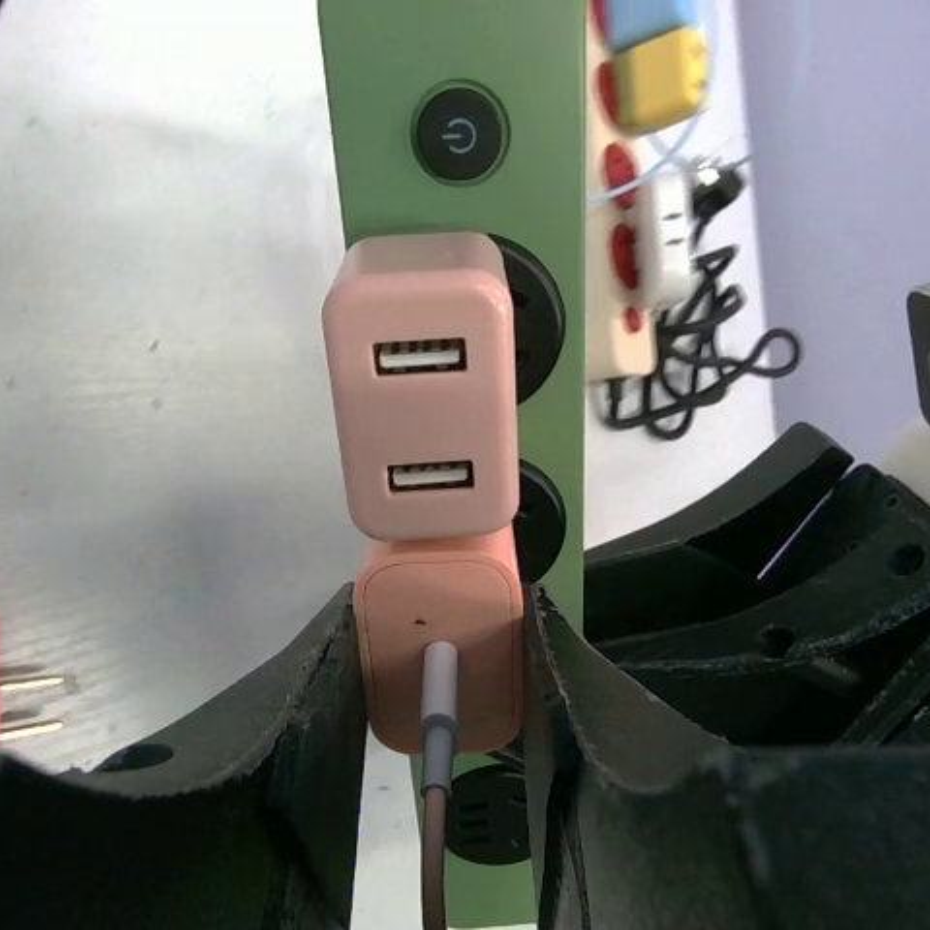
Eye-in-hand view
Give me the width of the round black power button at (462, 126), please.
Looks like 1.5 cm.

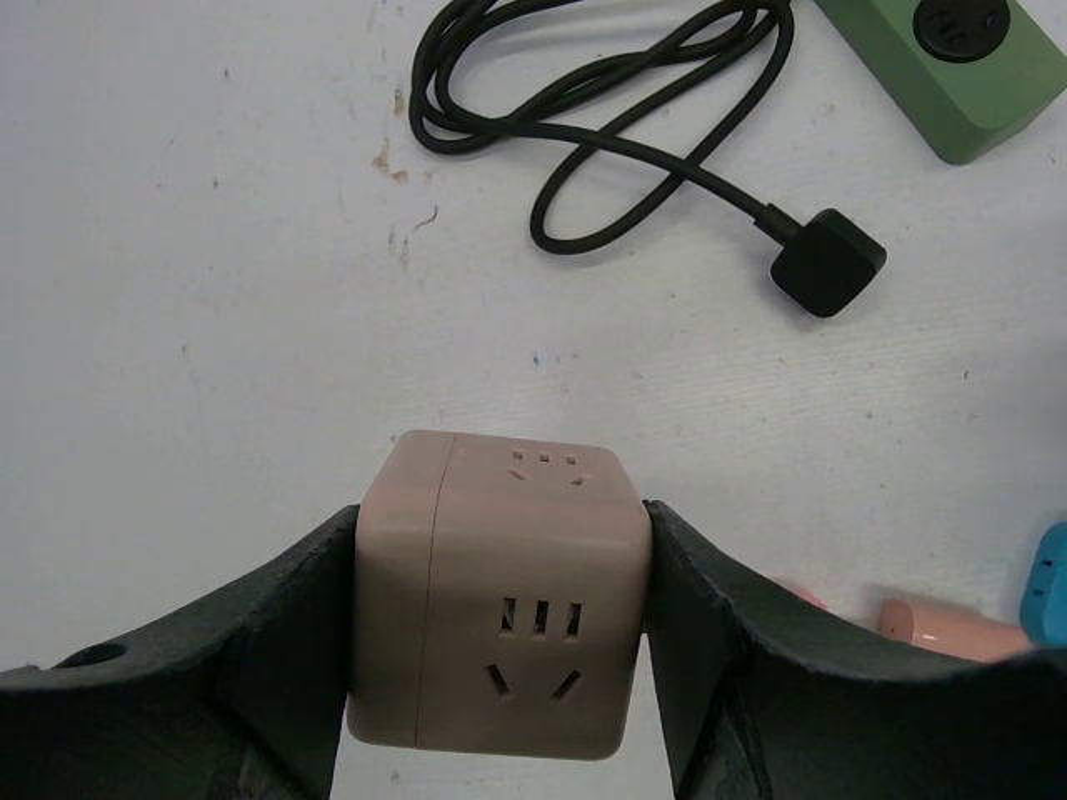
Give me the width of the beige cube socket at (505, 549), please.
Looks like 5.4 cm.

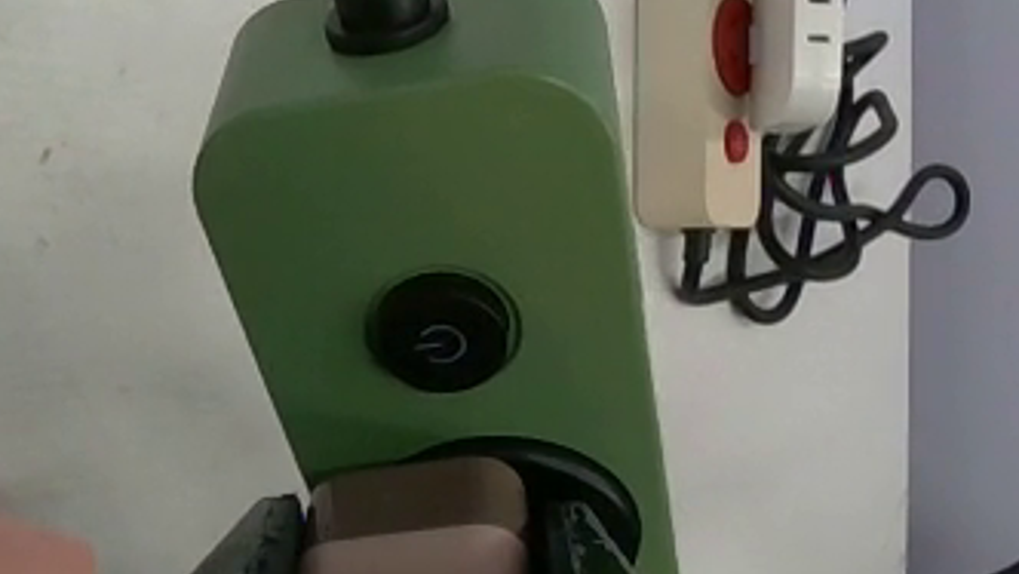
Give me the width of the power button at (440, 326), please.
Looks like 1.6 cm.

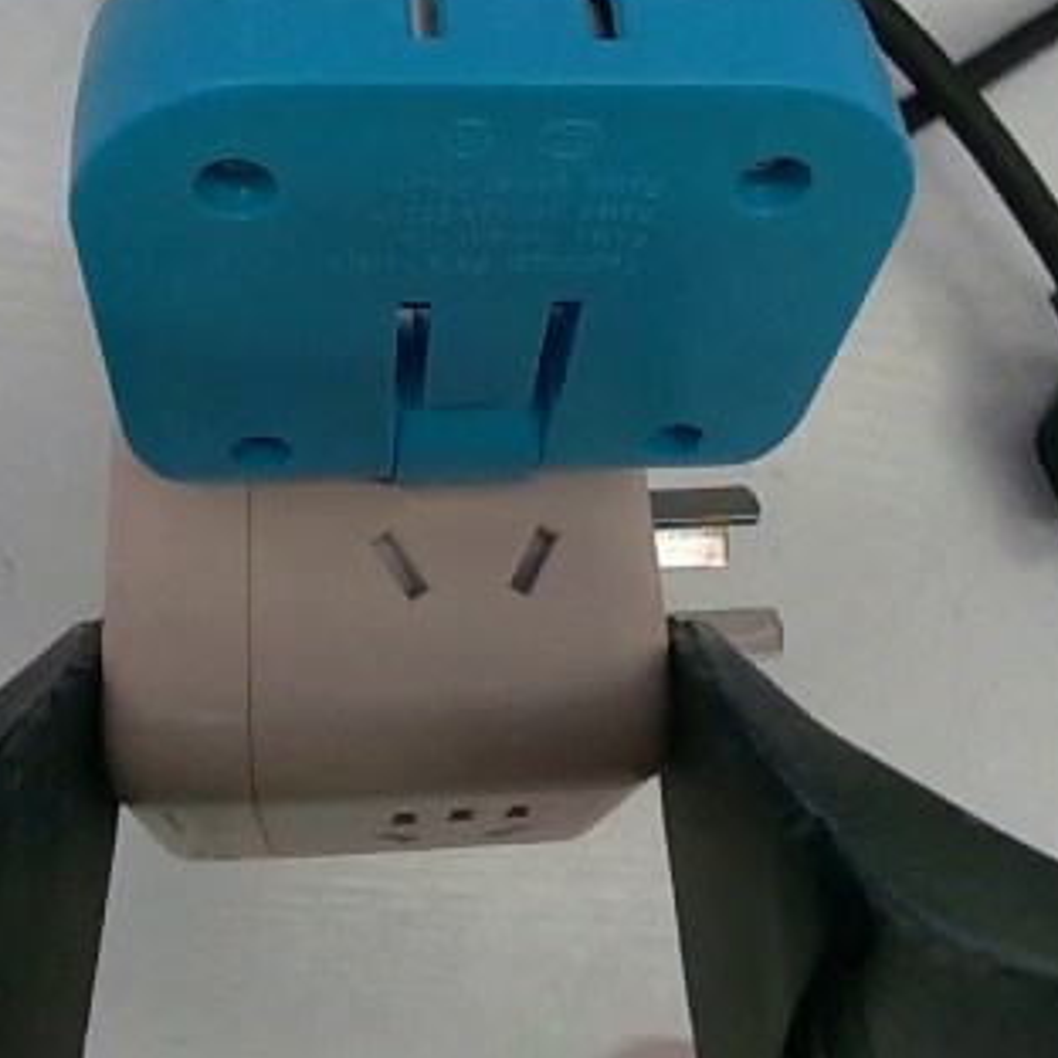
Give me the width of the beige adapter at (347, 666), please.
Looks like 5.5 cm.

